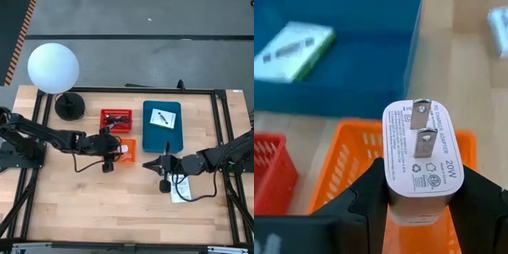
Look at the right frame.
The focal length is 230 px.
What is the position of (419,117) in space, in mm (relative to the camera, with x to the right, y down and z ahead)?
(15, -4, 86)

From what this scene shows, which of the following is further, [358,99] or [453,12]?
[453,12]

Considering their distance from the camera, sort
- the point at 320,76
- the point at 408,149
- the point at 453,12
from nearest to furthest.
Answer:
the point at 408,149 < the point at 320,76 < the point at 453,12

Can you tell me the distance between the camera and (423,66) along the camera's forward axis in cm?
29.9

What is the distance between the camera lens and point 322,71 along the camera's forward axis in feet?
1.05

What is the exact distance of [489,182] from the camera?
7.6 centimetres

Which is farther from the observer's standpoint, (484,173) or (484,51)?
(484,51)

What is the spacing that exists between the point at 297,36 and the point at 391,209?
0.33 metres

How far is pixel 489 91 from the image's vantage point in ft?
0.86

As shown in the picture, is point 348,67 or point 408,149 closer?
point 408,149

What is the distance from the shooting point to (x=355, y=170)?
0.22m

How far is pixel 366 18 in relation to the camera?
0.34m

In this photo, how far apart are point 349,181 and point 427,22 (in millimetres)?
271

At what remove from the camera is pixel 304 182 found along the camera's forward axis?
0.23m

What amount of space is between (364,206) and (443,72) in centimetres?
25.7

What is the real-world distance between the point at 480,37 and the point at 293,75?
0.26 meters

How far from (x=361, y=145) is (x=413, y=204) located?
0.14 meters

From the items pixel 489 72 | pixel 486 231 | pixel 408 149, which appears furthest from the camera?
pixel 489 72

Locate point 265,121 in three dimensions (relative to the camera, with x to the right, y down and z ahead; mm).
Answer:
(-143, -6, 287)

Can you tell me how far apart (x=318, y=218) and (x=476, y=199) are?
0.168 feet

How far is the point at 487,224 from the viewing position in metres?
0.06

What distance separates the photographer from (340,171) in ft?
0.64

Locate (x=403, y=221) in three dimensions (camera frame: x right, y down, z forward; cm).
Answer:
(1.0, 4.2, 10.0)
